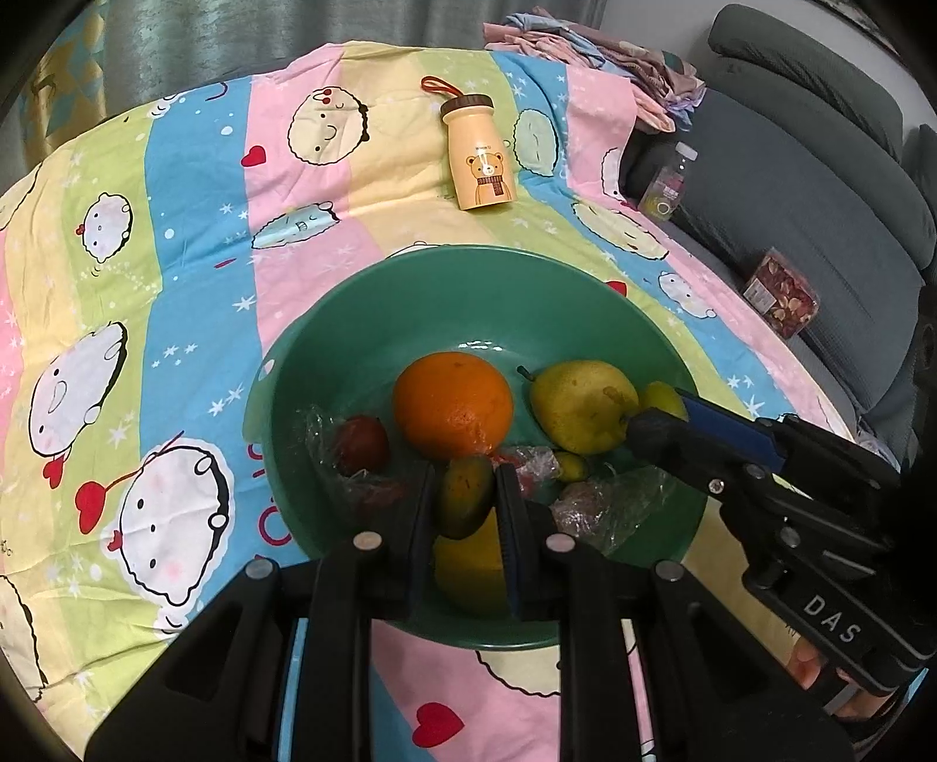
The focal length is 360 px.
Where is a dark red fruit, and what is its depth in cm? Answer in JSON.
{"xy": [363, 444], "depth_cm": 17.9}
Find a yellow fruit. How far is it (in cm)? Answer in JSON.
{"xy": [469, 566], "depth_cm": 13.2}
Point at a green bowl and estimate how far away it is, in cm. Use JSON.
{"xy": [328, 352], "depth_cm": 17.3}
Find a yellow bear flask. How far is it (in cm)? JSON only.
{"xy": [478, 156], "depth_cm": 33.8}
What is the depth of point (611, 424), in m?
0.18
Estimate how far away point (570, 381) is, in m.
0.19
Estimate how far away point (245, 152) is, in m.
0.26
